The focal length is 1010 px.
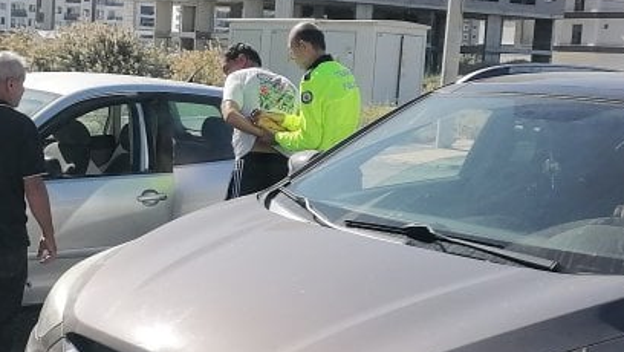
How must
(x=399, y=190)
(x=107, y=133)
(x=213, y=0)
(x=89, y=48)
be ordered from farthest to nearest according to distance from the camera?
(x=213, y=0) → (x=89, y=48) → (x=107, y=133) → (x=399, y=190)

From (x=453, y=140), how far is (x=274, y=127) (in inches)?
88.9

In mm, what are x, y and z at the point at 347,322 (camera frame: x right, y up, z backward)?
(84, -359, -2545)

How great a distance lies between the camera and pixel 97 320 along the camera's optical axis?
275 cm

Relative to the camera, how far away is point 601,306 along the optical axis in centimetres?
261

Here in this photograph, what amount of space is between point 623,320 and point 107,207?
3.63 metres

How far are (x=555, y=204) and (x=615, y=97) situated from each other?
23.4 inches

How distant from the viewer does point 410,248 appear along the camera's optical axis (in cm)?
303

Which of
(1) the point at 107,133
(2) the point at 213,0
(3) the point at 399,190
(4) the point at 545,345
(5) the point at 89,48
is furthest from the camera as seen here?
(2) the point at 213,0

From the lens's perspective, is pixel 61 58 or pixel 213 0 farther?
pixel 213 0

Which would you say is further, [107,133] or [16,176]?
[107,133]

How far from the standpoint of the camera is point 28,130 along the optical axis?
4.24 m

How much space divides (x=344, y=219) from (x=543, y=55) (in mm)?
76803

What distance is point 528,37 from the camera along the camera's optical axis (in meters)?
79.9

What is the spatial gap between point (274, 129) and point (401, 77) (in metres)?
22.5

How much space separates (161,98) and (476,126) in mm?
2755

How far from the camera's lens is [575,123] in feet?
11.9

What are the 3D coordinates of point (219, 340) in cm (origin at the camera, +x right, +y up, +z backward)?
(-23, -41, -252)

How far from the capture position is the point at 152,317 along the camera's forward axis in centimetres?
268

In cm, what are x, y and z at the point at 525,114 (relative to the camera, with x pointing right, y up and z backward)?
(75, 23, -377)

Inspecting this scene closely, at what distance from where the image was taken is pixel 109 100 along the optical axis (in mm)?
5903

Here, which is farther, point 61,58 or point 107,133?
point 61,58

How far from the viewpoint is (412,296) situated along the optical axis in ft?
8.73
